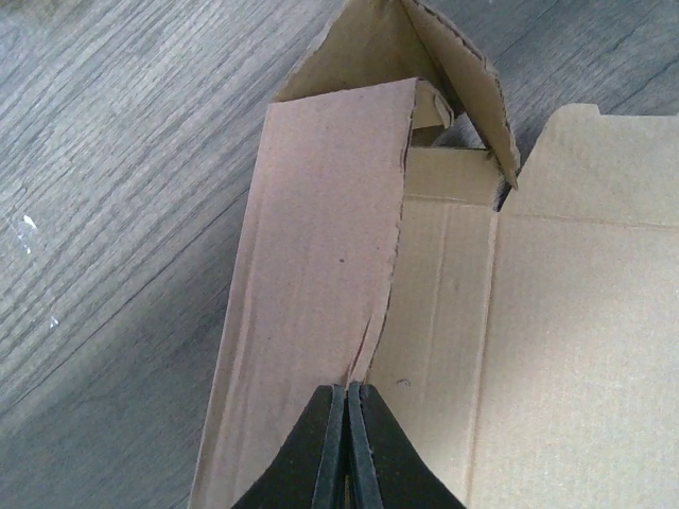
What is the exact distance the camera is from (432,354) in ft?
0.596

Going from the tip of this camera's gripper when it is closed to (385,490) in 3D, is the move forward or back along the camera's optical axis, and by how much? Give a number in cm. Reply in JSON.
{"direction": "back", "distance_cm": 4.2}

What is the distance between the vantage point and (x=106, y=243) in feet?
0.756

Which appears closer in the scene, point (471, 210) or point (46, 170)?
point (471, 210)

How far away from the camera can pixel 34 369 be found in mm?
228

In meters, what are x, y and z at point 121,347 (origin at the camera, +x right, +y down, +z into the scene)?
(-0.118, 0.047, 0.219)

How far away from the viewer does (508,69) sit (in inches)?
7.83

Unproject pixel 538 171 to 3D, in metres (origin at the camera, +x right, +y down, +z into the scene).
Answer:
(0.086, -0.038, 0.183)

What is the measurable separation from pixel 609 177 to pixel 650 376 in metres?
0.084

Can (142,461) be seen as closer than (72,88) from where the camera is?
Yes

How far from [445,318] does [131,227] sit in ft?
0.571

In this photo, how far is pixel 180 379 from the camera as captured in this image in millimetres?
210

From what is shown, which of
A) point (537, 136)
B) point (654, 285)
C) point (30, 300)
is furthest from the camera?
point (30, 300)

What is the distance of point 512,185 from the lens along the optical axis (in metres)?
0.183

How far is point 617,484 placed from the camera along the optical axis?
16.3 cm

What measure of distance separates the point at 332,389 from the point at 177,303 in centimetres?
15.5

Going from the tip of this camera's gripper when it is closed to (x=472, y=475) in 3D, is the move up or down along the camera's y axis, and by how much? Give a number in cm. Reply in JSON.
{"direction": "down", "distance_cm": 5.8}

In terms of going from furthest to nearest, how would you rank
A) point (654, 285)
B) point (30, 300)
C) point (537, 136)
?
point (30, 300) → point (537, 136) → point (654, 285)

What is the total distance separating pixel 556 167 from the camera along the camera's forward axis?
182mm

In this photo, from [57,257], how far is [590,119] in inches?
11.27

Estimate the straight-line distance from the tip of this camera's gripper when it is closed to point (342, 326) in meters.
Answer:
0.020

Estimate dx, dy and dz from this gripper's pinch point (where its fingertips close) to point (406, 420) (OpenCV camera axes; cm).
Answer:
(2.7, 3.6, 8.5)

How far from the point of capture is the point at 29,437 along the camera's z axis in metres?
0.222

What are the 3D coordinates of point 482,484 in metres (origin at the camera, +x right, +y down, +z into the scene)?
(0.059, 0.096, 0.174)

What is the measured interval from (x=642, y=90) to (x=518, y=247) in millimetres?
92

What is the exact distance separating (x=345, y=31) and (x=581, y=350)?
0.155m

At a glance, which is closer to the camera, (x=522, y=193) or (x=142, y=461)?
(x=522, y=193)
